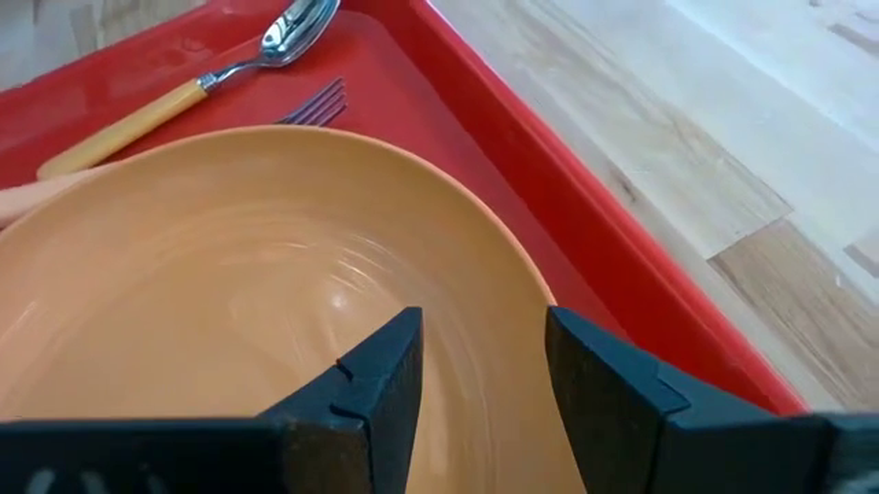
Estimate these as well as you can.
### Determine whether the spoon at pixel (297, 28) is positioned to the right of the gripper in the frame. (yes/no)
No

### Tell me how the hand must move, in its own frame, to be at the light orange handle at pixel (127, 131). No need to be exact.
Left: 186 millimeters, up: 32 millimeters, forward: 151 millimeters

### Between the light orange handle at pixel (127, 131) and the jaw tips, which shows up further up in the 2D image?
The light orange handle at pixel (127, 131)

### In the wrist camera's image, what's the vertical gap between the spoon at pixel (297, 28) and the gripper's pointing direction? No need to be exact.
Up: 86 millimeters

